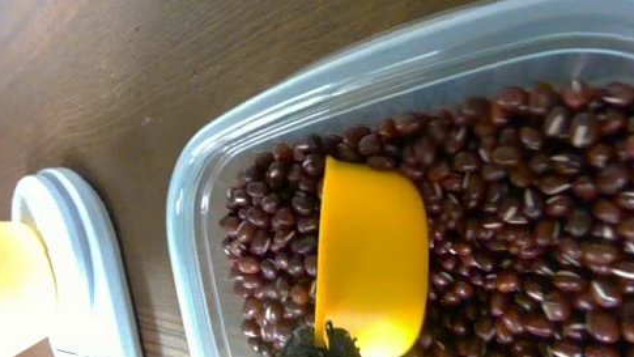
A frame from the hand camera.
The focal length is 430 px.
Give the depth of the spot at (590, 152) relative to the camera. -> Approximately 3.7 in
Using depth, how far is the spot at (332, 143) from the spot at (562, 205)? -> Approximately 2.5 in
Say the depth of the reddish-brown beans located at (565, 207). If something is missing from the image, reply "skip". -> Approximately 4.0 in
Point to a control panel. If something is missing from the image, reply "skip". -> skip
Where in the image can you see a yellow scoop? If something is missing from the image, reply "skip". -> (367, 253)
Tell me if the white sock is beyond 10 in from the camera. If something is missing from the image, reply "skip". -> skip
